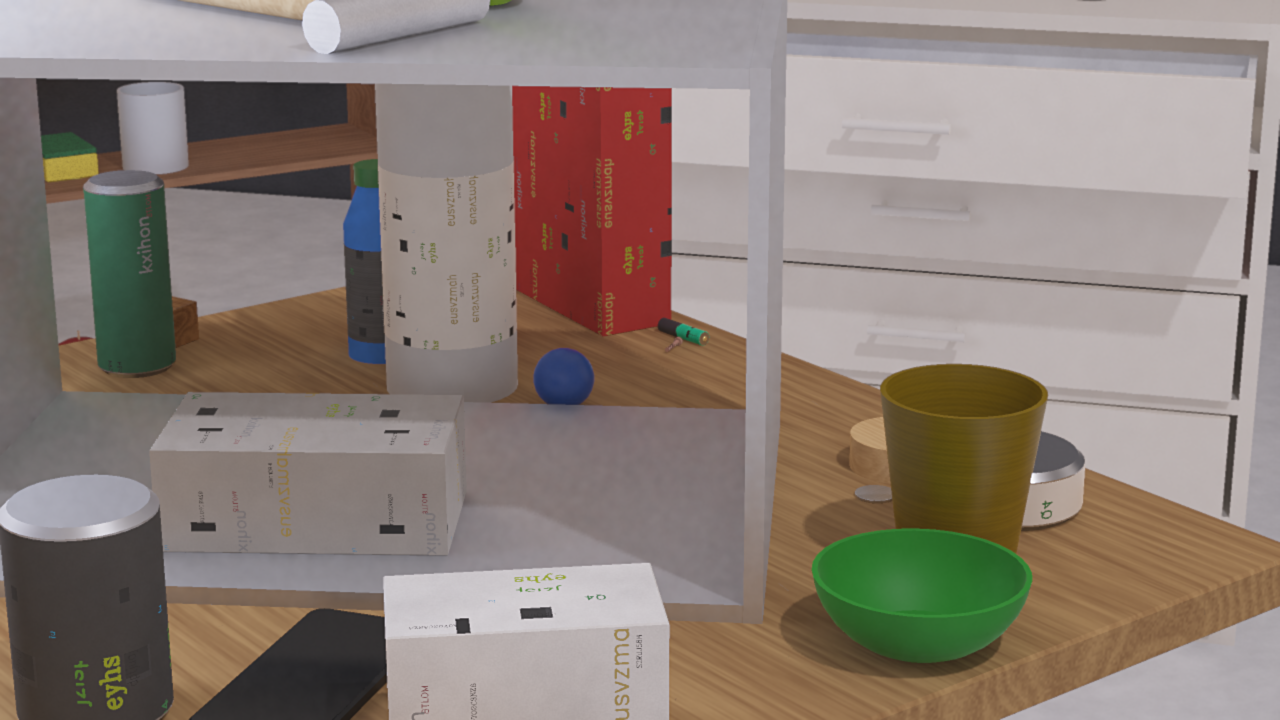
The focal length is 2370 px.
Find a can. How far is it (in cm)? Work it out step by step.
Pixel: (130, 273)
Edges: (122, 170), (139, 377)
Size in pixels = sqrt((139 - 122)^2 + (377 - 170)^2) = 208 px
Actual size: about 14.0 cm
Distance from the camera = focal length * actual size / size in pixels = 2370 * 14.0 / 208 = 159.5 cm
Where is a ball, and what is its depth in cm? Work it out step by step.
Pixel: (563, 377)
Edges: (533, 376), (593, 376)
Size in pixels = 593 - 533 = 60 px
Actual size: about 3.9 cm
Distance from the camera = focal length * actual size / size in pixels = 2370 * 3.9 / 60 = 154.1 cm
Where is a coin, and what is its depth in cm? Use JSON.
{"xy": [874, 494], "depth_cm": 140.1}
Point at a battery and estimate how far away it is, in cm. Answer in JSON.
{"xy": [683, 331], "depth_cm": 167.9}
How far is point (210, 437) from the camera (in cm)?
129.8
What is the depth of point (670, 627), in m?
1.232
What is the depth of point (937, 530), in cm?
125.2
